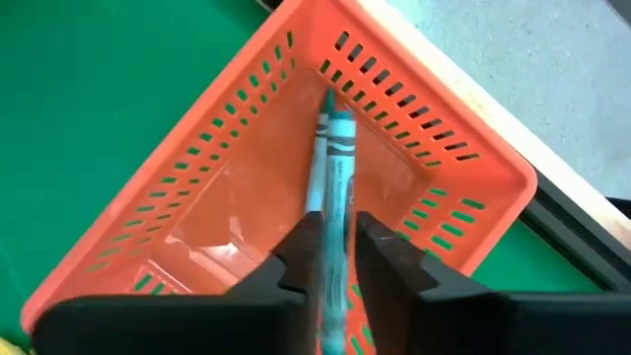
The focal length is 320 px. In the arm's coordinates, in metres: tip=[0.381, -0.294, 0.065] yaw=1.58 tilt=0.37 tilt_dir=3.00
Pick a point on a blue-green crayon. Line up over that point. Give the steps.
Blue-green crayon: at (333, 157)
Spot straight below the gripper: (344, 229)
Gap right in the picture: about -0.005 m
Gap up in the picture: about 0.024 m
Picture right, in the arm's axes = (cos(yaw), sin(yaw)) = (cos(1.58), sin(1.58)) = (-0.009, 1.000)
Picture up, in the arm's axes = (-sin(yaw), cos(yaw)) = (-1.000, -0.009)
Move = gap right * picture right + gap up * picture up = -0.005 * (-0.009, 1.000) + 0.024 * (-1.000, -0.009) = (-0.024, -0.005) m
Goal = tip + move = (0.381, -0.294) + (-0.024, -0.005) = (0.357, -0.299) m
Distance to move = sqrt((-0.024)^2 + (-0.005)^2) = 0.025 m
Lined up to begin with (within 0.02 m)? 0.025 >= 0.02, so no
